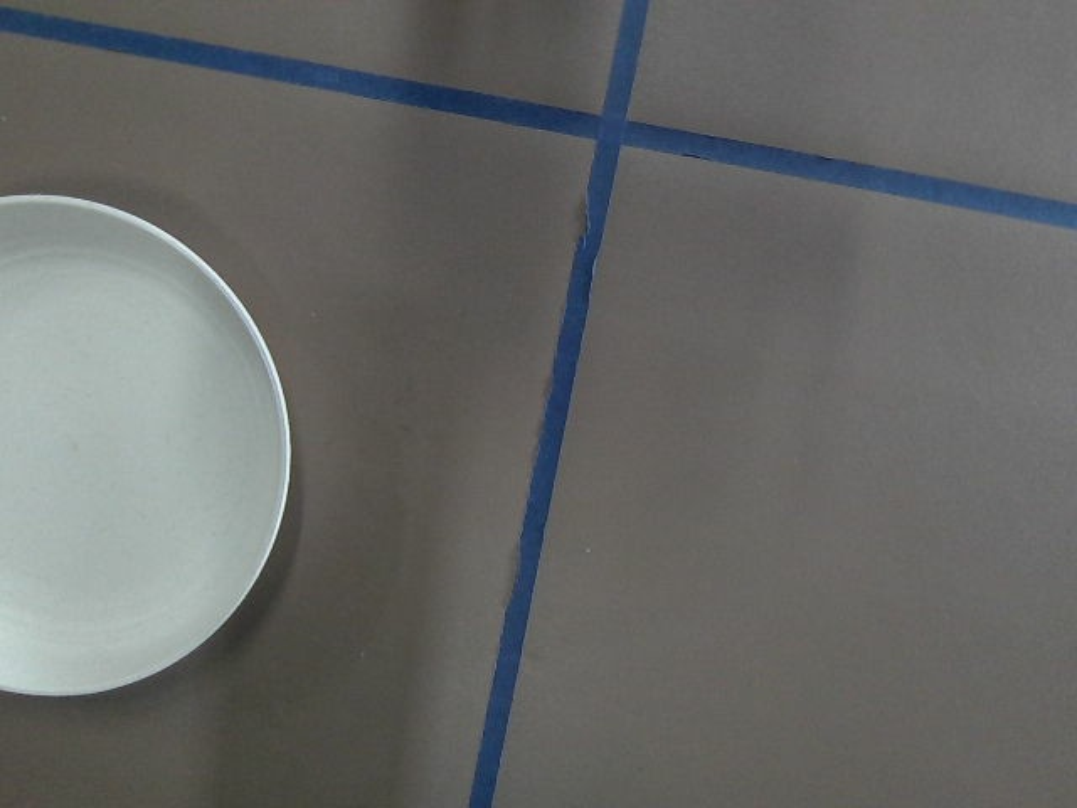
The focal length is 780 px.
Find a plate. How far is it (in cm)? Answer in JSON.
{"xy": [118, 445], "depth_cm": 33.1}
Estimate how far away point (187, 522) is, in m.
0.330
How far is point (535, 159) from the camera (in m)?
0.319
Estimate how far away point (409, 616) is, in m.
0.334
